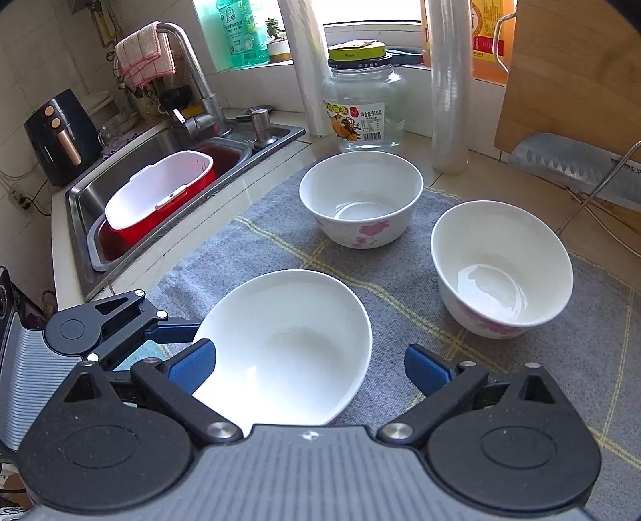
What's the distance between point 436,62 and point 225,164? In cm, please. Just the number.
35.1
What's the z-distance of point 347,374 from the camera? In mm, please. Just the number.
143
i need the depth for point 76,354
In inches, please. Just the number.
5.1
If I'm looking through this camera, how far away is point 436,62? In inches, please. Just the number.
8.9
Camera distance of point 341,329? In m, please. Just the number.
0.153
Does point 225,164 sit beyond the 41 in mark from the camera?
no
